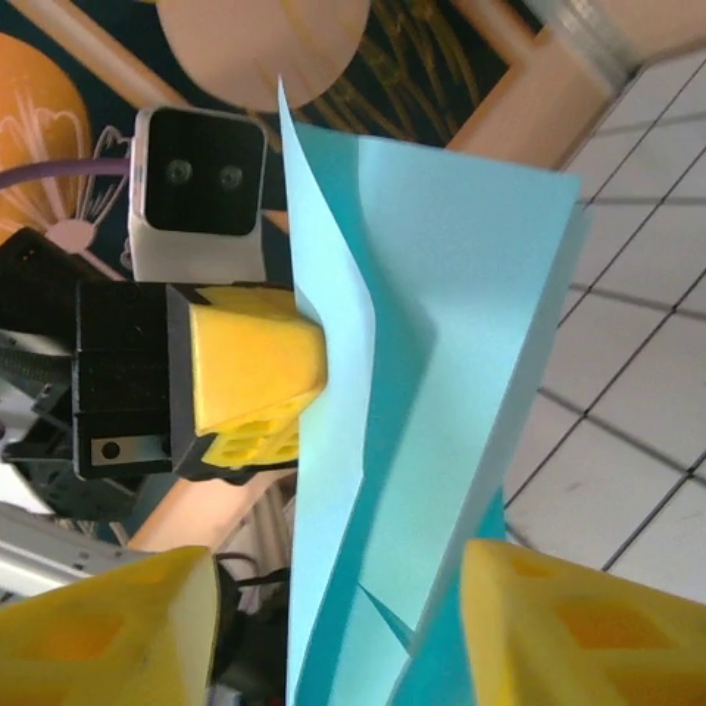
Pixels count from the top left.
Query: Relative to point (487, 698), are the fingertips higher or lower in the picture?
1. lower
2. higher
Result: 2. higher
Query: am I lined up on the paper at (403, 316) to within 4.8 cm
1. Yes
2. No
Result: 1. Yes
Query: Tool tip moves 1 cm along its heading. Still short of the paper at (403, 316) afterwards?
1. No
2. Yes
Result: 2. Yes
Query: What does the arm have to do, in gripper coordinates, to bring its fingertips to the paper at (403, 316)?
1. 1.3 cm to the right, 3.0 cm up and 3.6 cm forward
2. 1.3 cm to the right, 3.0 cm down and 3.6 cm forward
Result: 1. 1.3 cm to the right, 3.0 cm up and 3.6 cm forward
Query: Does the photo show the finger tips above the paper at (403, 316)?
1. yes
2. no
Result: 2. no
